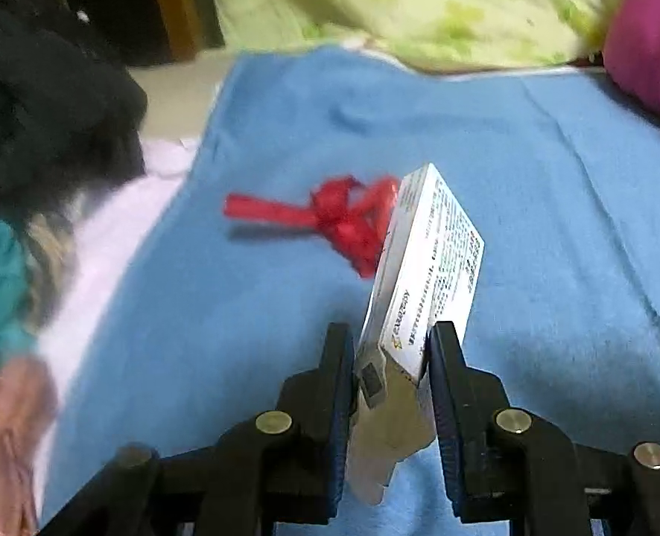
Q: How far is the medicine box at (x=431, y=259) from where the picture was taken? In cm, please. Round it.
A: about 15 cm
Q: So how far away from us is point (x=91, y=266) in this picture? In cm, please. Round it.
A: about 53 cm
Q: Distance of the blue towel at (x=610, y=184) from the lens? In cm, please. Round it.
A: about 43 cm
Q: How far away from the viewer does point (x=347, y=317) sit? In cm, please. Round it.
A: about 39 cm
